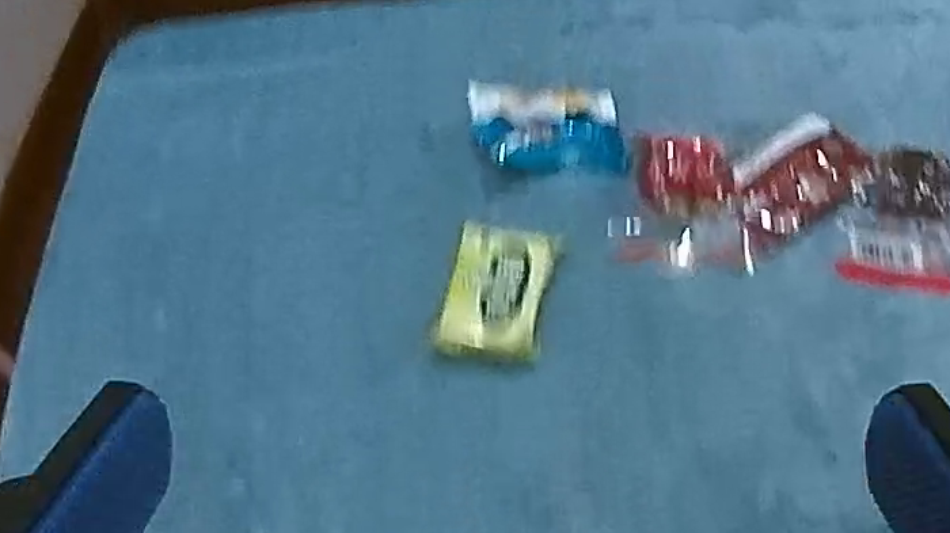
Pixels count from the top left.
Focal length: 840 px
Prompt: Going by the photo, to move the dark packet @ (916,227) to where the blue packet @ (546,128) is, would you go right or left? Answer in JSON.
Response: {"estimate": "left"}

Prompt: Is the blue packet @ (546,128) down or up from the dark packet @ (916,227), going by the image? Answer in JSON.
Response: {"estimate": "up"}

Prompt: in this photo, which way does the dark packet @ (916,227) have to slide to end up at the green packet @ (498,290): right or left? Answer in JSON.
Response: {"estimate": "left"}

Prompt: Would a finger opening of 2.2cm be wide enough for the green packet @ (498,290)? Answer in JSON.
Response: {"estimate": false}

Prompt: Would the blue packet @ (546,128) turn out too wide for fingers spreading to 7cm? Answer in JSON.
Response: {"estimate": false}

Prompt: With respect to the blue packet @ (546,128), does the green packet @ (498,290) appear down or up in the frame? Answer in JSON.
Response: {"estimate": "down"}

